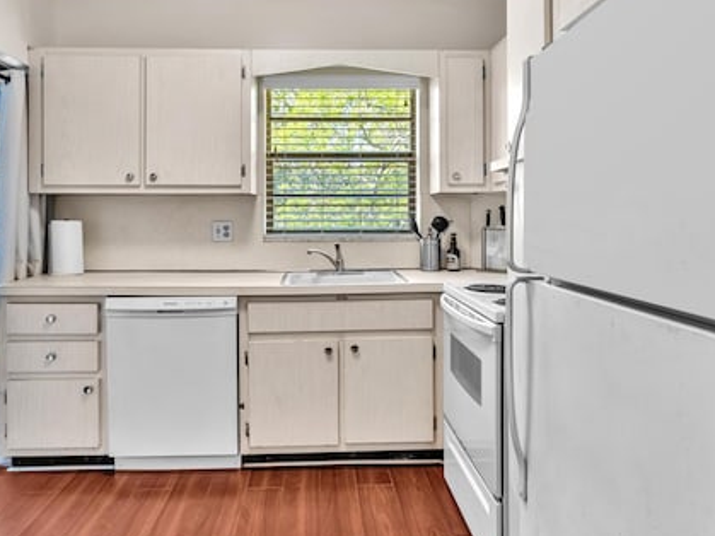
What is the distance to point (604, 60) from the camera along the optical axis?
1.06m

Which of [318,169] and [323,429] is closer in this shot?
[323,429]

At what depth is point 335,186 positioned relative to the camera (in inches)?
141

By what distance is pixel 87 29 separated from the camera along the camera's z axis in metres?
3.40

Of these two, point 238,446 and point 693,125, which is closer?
point 693,125

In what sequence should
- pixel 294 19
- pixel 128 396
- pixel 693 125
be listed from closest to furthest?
pixel 693 125, pixel 128 396, pixel 294 19

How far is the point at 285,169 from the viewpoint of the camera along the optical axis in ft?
11.6

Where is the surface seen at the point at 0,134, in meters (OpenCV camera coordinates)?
(-1.70, -0.64, 2.98)

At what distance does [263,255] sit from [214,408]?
0.97 metres

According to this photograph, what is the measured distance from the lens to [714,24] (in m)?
0.78

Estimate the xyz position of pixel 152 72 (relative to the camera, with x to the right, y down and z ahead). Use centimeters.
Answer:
(-104, -99, 317)

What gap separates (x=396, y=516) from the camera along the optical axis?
2514mm

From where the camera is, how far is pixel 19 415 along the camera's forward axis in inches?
114

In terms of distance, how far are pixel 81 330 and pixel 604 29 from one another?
101 inches

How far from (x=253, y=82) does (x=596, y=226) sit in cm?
253

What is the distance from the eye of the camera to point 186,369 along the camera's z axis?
2874 mm

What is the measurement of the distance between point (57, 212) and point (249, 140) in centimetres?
116

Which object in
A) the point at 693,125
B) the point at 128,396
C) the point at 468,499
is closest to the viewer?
the point at 693,125

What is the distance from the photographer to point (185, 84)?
3.18 m

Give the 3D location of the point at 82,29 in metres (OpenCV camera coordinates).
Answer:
(-1.50, -1.30, 3.39)

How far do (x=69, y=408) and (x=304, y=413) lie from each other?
1072mm

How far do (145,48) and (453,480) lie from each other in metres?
2.61

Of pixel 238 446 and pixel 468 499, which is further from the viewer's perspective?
pixel 238 446
